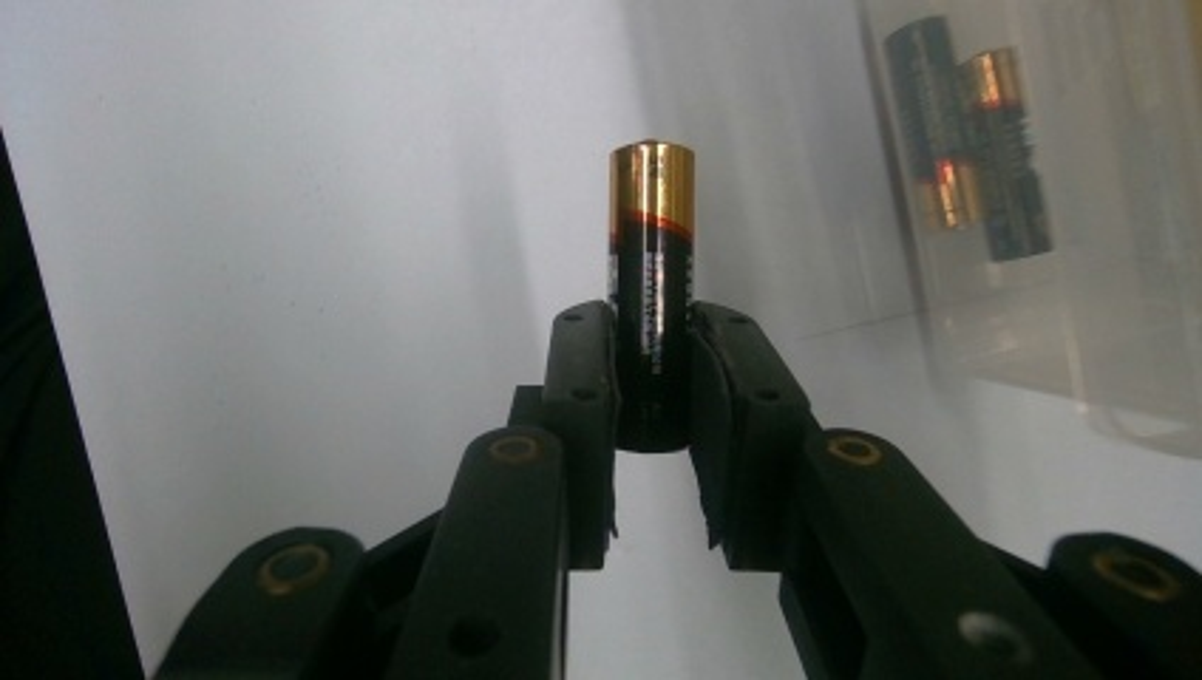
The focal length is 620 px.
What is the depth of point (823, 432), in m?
0.076
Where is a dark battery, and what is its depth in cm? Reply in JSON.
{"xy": [647, 162], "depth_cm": 8.7}
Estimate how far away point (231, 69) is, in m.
0.175
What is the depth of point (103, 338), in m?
0.178
